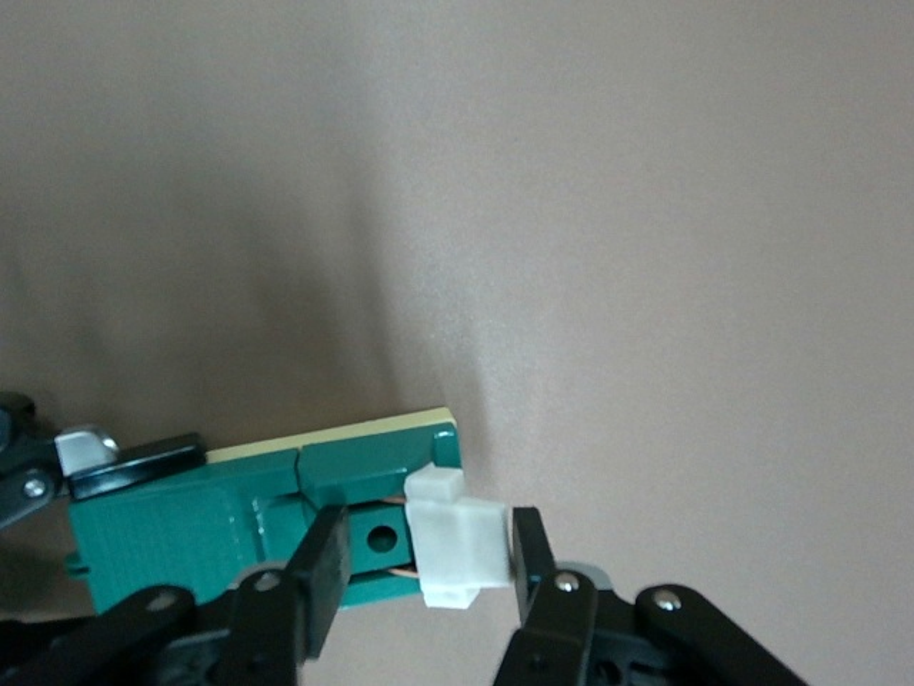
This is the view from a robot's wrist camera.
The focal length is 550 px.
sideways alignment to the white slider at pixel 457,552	Right 1cm
